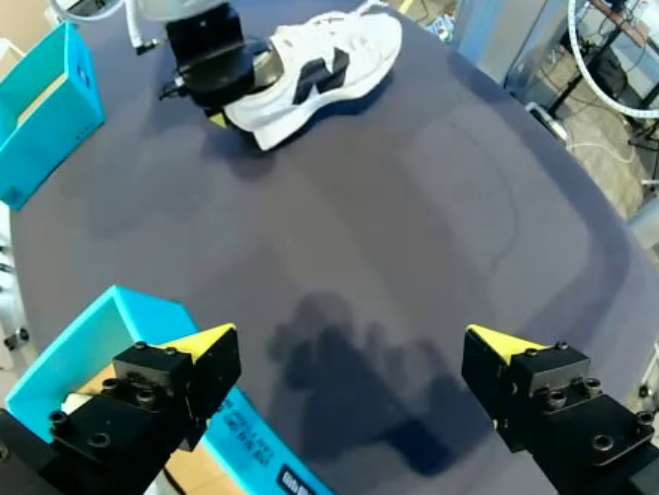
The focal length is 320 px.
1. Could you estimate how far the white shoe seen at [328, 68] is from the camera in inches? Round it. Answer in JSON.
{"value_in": 14}
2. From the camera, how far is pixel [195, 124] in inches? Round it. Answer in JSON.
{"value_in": 18}
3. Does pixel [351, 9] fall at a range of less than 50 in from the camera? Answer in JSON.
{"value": true}
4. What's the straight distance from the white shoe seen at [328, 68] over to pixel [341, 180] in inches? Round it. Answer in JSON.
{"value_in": 6}
